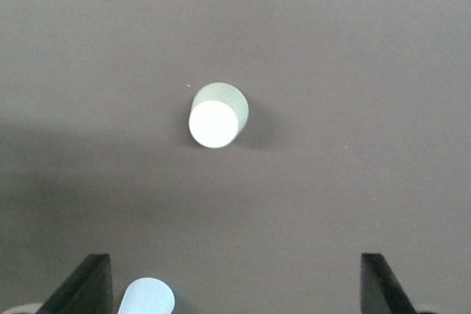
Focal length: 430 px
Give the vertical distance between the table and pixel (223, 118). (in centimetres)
Its height is 9.2 cm.
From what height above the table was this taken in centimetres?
The camera is at 56.5 cm.
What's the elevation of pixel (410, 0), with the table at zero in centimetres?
It's 0.0 cm up.
